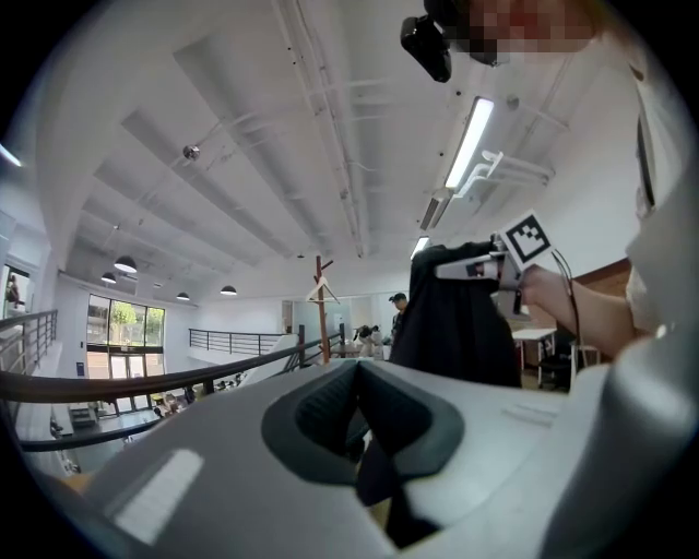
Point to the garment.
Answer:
(459, 318)

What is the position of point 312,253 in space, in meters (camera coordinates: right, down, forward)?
(-1.322, -0.822, 5.426)

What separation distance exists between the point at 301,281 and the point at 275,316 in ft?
4.97

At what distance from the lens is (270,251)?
4.97 meters

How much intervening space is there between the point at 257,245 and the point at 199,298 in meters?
4.28

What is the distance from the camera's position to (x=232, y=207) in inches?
115.78

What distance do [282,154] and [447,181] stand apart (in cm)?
231.7

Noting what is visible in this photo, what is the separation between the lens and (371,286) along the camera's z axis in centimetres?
513.7

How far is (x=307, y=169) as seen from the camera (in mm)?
2304

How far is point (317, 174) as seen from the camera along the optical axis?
2407 millimetres

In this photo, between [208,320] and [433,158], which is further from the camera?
[208,320]

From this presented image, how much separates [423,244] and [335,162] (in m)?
2.51

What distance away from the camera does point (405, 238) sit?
4.34 metres

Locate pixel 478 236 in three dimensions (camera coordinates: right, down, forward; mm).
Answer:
(3023, -1001, 3311)

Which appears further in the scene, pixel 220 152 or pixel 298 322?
pixel 298 322

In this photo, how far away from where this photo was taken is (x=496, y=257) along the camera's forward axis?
203 millimetres

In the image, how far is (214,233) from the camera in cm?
361.1

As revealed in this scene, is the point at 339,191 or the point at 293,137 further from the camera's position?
the point at 339,191
